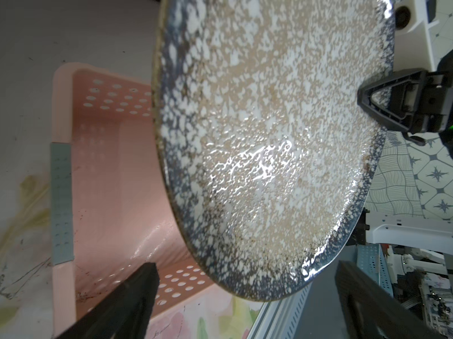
Where in the image do you see the glistening plate, and how far from the camera (in metres)? It may not be in the frame, in which case answer N/A.
=> (267, 131), 0.13 m
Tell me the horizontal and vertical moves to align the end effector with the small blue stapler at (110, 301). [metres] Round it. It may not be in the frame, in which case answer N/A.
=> N/A
